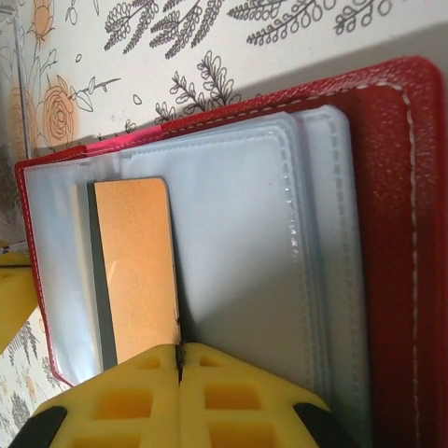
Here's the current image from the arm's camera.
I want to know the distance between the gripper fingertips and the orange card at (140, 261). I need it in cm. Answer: 2.8
